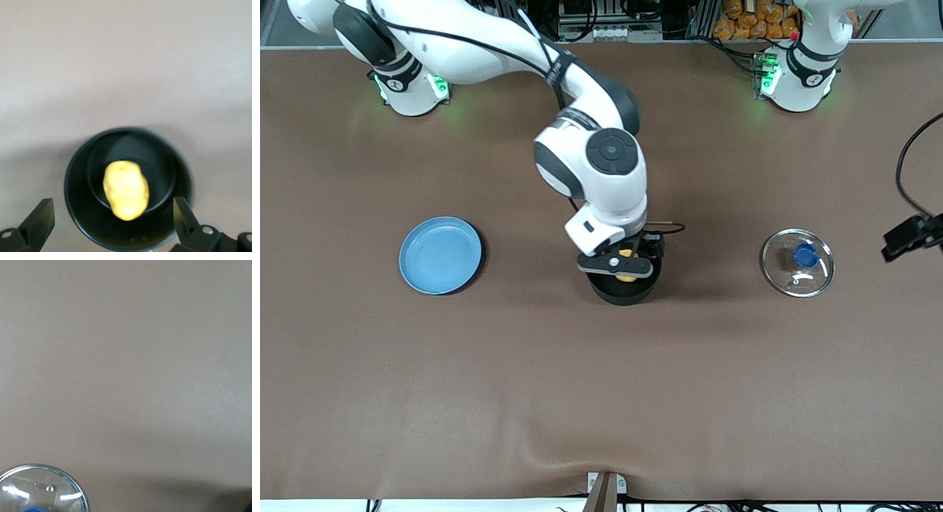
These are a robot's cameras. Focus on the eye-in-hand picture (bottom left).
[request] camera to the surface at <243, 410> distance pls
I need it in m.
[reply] approx. 0.622 metres
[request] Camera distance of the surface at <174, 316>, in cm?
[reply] approx. 60.2 centimetres
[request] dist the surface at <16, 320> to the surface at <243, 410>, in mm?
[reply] approx. 397 millimetres
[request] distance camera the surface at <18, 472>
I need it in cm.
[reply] approx. 53.7 centimetres
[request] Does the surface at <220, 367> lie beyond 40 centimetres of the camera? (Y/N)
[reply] Y
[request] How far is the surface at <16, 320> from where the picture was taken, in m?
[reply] approx. 0.547 metres
